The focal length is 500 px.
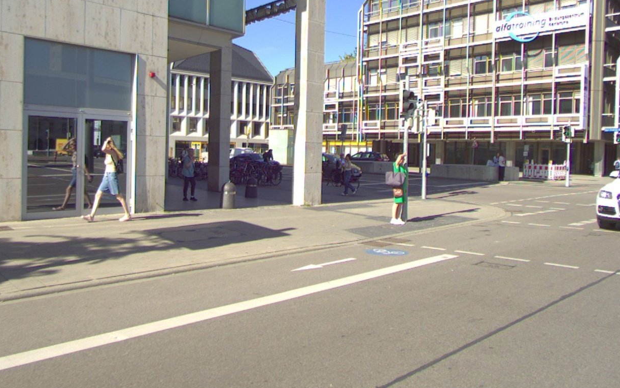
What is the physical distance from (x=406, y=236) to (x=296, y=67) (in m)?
7.01

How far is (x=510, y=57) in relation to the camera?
5089 centimetres

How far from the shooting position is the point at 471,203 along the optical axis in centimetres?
1777

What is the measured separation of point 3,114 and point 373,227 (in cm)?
798

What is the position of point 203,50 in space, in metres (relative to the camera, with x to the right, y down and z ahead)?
(-3.04, -3.93, 13.90)

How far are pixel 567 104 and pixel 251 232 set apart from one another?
5279 cm

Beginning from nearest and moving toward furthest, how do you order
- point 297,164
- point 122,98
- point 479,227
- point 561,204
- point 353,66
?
point 122,98
point 479,227
point 297,164
point 561,204
point 353,66

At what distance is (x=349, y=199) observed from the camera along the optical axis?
17.6 metres

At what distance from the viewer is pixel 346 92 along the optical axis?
6534 cm

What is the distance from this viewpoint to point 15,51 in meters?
8.98

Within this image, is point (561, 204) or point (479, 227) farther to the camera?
point (561, 204)

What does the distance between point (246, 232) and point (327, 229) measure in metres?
1.88

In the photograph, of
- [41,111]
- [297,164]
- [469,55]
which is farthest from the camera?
[469,55]

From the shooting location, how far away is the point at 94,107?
10385 mm

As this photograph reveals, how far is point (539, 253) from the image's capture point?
887 cm

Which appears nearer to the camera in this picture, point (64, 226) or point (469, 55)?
point (64, 226)

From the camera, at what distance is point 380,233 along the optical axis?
10996 millimetres

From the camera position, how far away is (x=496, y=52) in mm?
48791

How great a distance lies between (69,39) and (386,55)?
50.4 meters

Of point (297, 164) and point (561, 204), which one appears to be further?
point (561, 204)

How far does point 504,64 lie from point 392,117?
12160 millimetres

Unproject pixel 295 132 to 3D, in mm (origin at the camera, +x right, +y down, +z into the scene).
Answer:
(-478, -1854, 15665)

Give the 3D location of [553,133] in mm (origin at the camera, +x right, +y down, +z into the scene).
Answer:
(21257, -5250, 47524)
